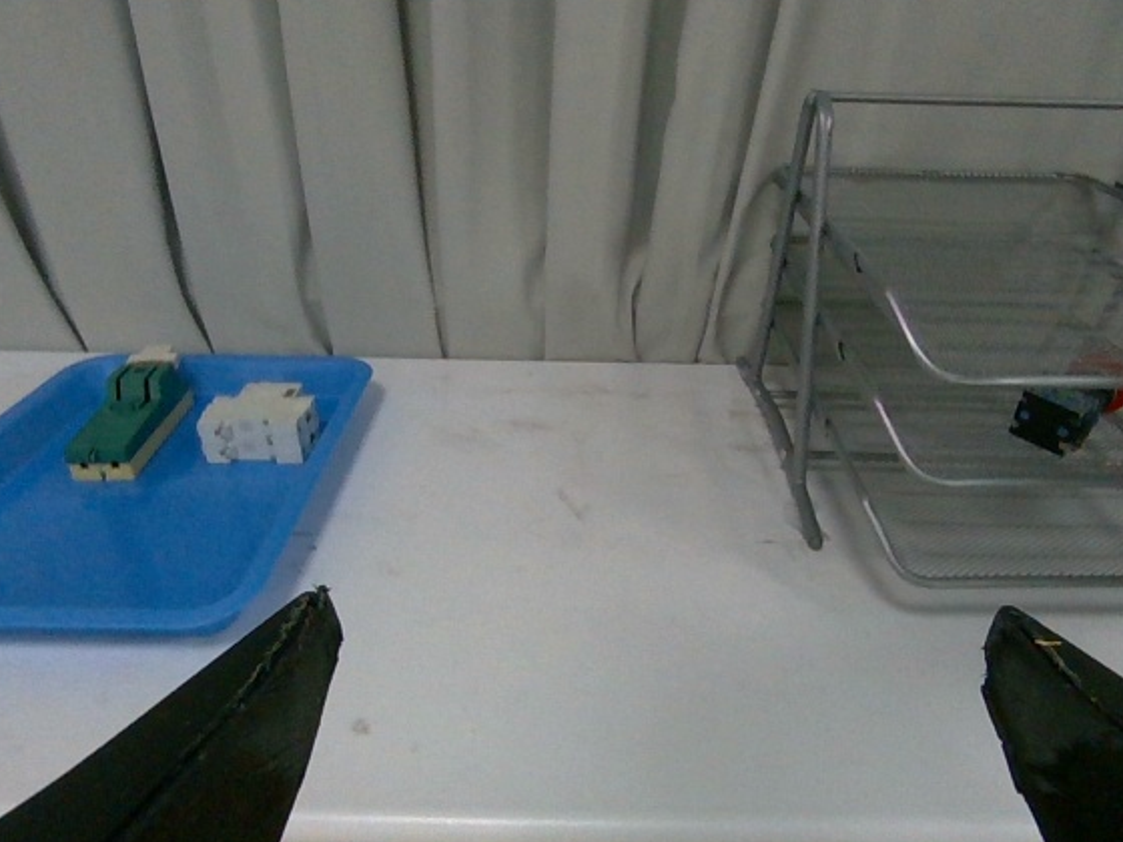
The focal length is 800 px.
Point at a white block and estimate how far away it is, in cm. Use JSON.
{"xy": [257, 426], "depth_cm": 58.1}
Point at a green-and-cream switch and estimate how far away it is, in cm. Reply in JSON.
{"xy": [129, 415], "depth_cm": 59.2}
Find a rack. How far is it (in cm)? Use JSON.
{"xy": [819, 319], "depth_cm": 54.7}
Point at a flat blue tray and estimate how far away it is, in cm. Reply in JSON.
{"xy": [57, 540], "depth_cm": 51.9}
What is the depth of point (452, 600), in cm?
47.7
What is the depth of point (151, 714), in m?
0.07
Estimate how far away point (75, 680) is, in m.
0.42
